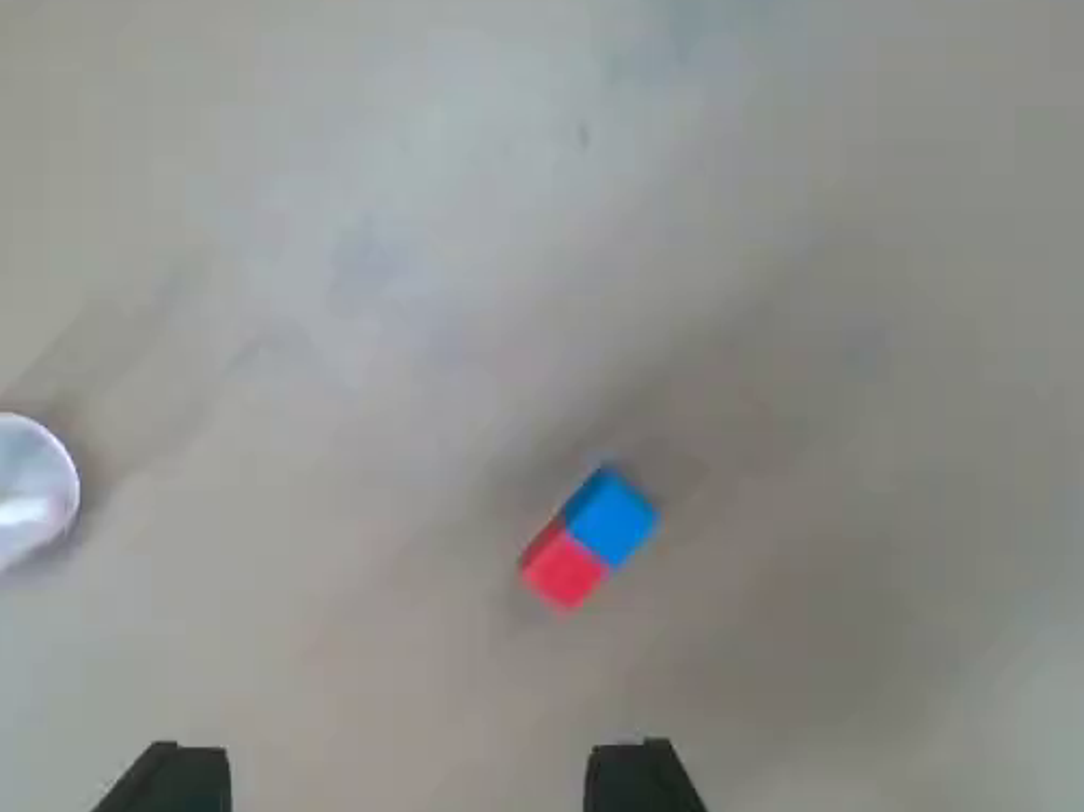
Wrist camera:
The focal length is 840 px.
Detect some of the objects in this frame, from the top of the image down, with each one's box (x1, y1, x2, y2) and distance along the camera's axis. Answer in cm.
1. blue cube: [564, 466, 659, 568], 43.8 cm
2. red cube: [520, 516, 607, 609], 44.4 cm

